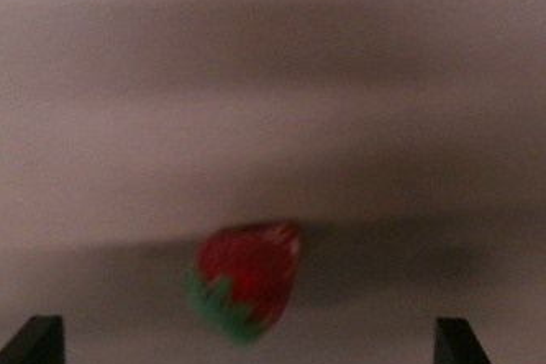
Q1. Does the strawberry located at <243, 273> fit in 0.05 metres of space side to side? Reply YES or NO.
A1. YES

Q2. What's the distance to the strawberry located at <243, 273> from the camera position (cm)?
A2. 17.0 centimetres

